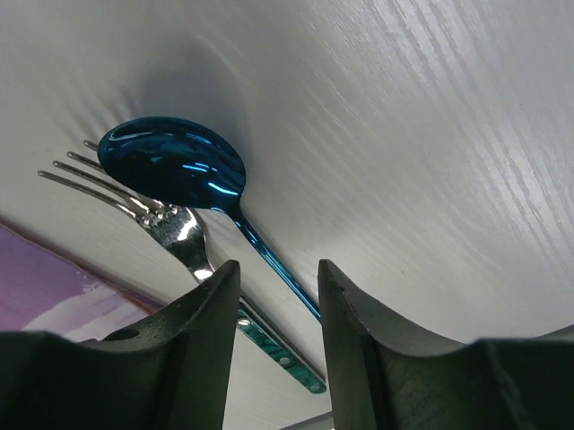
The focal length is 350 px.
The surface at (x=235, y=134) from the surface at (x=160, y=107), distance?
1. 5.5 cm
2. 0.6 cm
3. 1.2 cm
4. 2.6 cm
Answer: 4.
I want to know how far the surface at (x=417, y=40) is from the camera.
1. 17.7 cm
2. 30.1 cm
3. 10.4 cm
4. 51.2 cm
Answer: 3.
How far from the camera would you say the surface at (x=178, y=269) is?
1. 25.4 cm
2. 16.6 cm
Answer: 2.
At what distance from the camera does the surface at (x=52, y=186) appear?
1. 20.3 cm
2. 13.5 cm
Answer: 2.
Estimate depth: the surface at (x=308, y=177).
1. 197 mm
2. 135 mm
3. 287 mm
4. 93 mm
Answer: 2.
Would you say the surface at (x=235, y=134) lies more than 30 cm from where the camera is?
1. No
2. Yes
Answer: 1.
